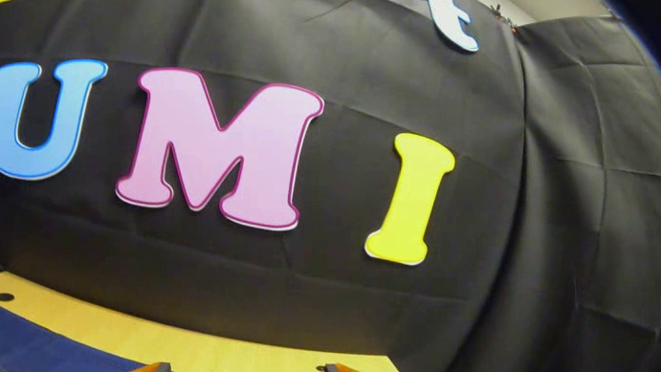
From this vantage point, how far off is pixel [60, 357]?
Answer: 28.6 centimeters.
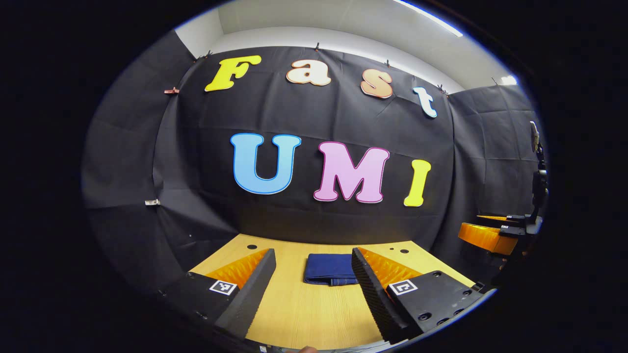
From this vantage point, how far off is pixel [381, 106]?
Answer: 55.7 centimeters.
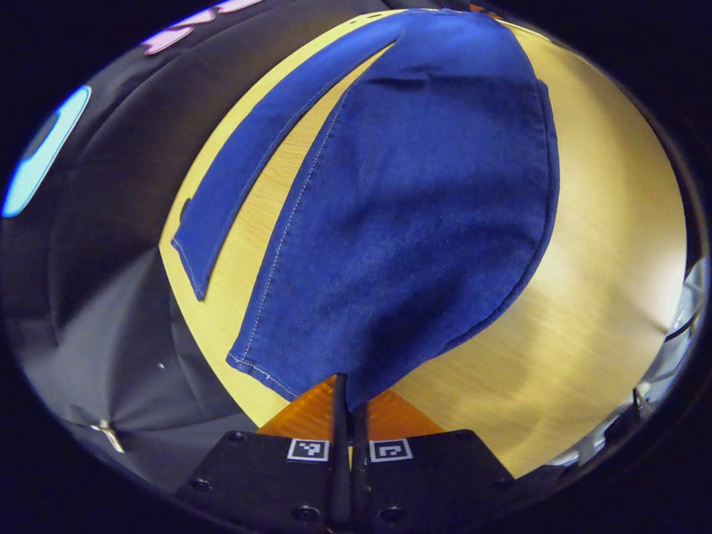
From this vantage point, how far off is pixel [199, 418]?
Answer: 31.3 centimeters.
